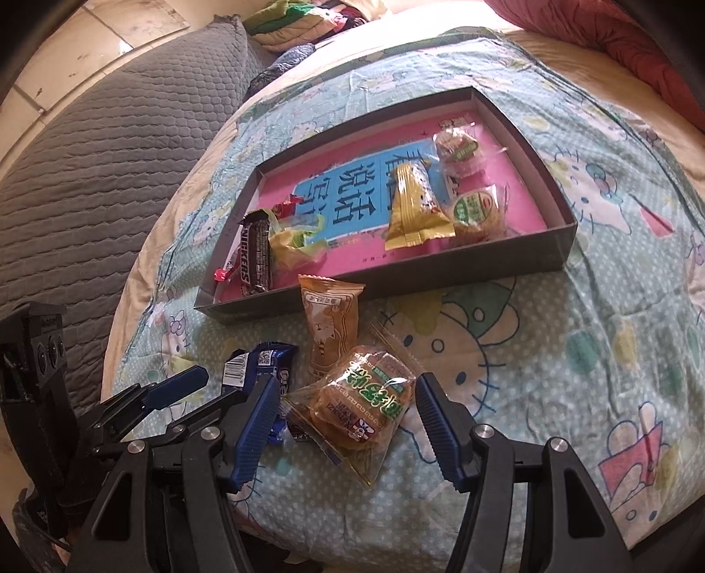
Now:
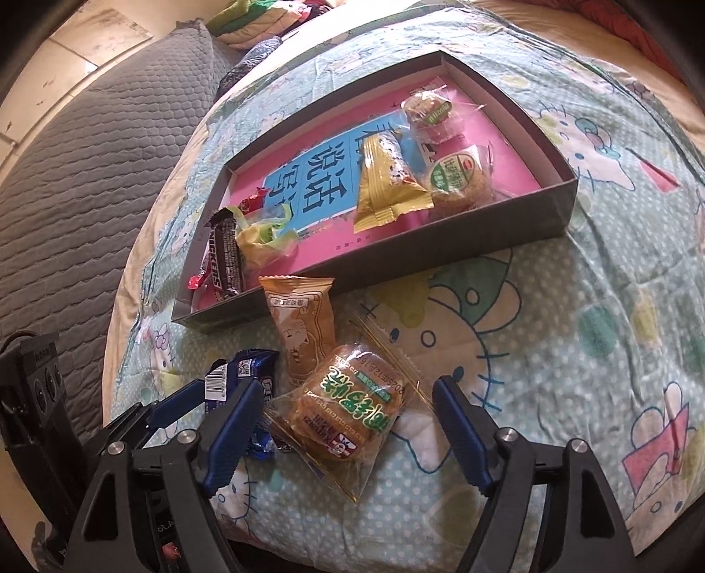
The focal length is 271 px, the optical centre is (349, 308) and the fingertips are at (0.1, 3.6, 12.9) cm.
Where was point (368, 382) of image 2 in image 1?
[384, 376]
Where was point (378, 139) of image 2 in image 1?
[410, 167]
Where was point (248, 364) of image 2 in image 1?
[269, 354]
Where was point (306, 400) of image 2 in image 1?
[329, 389]
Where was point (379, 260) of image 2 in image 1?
[399, 276]
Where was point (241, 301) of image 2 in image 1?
[269, 298]
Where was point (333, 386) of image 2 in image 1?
[354, 378]
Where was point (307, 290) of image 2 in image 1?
[340, 291]
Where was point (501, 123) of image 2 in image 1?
[519, 163]
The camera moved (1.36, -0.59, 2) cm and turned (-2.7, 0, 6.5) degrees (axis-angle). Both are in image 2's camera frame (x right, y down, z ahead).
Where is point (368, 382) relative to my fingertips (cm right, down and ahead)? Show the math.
Same point in image 1: (384, 376)
Lens distortion: small
With the camera's turn undone = (384, 376) rotated by (2.7, 0, -6.5) degrees = (390, 358)
Shift in y = 358 − 382 = -24 px
Pixels from centre = 358 − 308 = 50 px
Depth = (focal length × move down − pixels from centre × move ahead) ÷ shift = (271 × (-0.59) − 50 × 2) ÷ (-24) = (-159.89 − 100) ÷ (-24) = -259.89 ÷ (-24) = 10.8 cm
Right of the camera = (x − centre x) × depth ÷ focal length = (368 − 349) × 10.8 ÷ 271 = 0.8 cm
Down from the camera = (y − centre y) × depth ÷ focal length = (382 − 308) × 10.8 ÷ 271 = 2.9 cm
Offset = (right, down, depth) − fingertips = (0.8, 2.9, 10.8) − (0.1, 3.6, 12.9) = (0.7, -0.7, -2.1) cm
Between the fingers? maybe
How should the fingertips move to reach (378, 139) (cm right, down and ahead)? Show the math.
Same point in image 1: (410, 167)
Lens distortion: too large to triangulate
Estimated depth ≈ 14.8 cm
Right of the camera ≈ 1.8 cm
Down from the camera ≈ -10.8 cm
Offset = (right, down, depth) − fingertips = (1.8, -10.8, 14.8) − (0.1, 3.6, 12.9) = (1.7, -14.4, 1.9) cm
Between the fingers? no
